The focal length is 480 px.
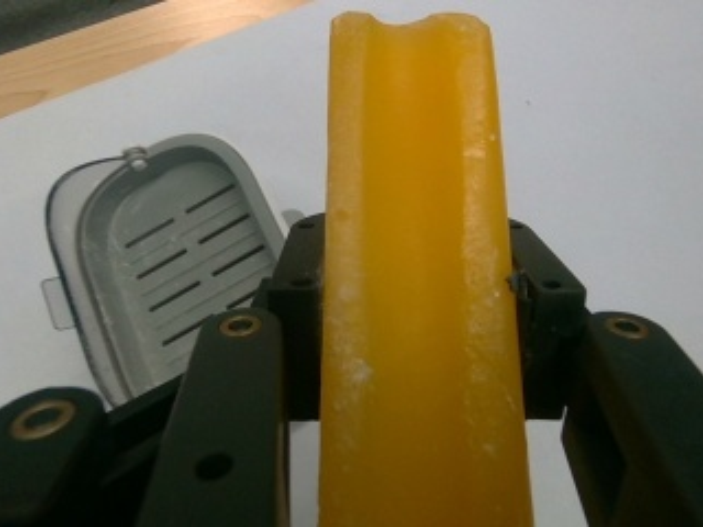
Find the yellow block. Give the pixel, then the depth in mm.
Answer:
(420, 273), 78 mm

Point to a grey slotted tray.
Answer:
[157, 258]

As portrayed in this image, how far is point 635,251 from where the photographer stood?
259 millimetres

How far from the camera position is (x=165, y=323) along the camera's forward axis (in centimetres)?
20.6

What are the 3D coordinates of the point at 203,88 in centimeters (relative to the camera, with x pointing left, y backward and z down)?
(8.6, -28.0, -10.1)

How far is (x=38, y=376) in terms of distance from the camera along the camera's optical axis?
22.0 centimetres

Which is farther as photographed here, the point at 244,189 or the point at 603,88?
the point at 603,88

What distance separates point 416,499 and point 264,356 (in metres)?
0.030

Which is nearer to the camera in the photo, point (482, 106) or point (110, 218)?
point (482, 106)

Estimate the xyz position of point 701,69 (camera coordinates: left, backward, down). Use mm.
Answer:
(-235, -306, -131)

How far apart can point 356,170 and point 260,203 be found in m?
0.123

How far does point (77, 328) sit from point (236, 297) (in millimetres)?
58

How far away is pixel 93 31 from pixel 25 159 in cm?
11.0

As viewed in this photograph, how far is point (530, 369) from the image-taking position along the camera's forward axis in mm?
80

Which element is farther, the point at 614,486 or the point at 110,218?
the point at 110,218

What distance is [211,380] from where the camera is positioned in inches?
2.58

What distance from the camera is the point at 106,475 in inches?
2.47

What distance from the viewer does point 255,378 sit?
66mm

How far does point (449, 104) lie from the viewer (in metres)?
0.089
